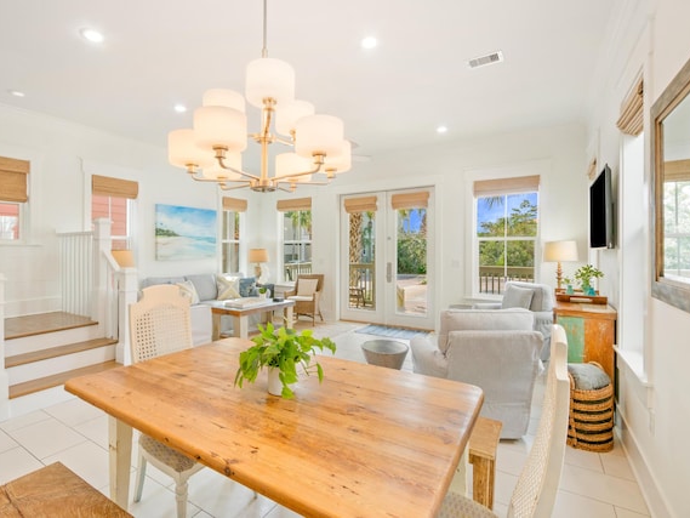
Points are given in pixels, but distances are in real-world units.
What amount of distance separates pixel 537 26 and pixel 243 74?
2.44 m

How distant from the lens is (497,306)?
14.8 feet

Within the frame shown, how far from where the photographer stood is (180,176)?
19.3 feet

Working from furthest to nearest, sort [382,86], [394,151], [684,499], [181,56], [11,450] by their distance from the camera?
1. [394,151]
2. [382,86]
3. [181,56]
4. [11,450]
5. [684,499]

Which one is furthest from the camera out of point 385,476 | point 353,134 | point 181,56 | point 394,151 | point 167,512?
point 394,151

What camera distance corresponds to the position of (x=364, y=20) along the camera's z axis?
256 centimetres

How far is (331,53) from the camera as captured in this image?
298cm

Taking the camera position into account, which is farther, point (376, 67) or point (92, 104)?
point (92, 104)

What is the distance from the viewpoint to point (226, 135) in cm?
175

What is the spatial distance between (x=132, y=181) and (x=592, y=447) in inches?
236

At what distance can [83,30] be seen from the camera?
2648 millimetres

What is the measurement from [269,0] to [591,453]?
366 centimetres

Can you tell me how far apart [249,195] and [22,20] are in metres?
4.80

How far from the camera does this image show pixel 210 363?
1.86m

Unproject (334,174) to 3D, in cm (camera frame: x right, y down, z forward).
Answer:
(-7, -56, 240)

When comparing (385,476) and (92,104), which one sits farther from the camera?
(92,104)

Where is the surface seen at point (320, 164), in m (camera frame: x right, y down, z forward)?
(-0.13, -0.50, 1.93)

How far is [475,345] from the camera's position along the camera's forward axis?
2409 mm

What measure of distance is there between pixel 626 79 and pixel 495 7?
1059 millimetres

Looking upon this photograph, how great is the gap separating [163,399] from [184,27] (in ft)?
8.48

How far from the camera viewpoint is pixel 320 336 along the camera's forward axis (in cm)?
566

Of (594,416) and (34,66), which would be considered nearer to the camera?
(594,416)

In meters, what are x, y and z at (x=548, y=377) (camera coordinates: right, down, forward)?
(0.60, 0.35, 1.07)
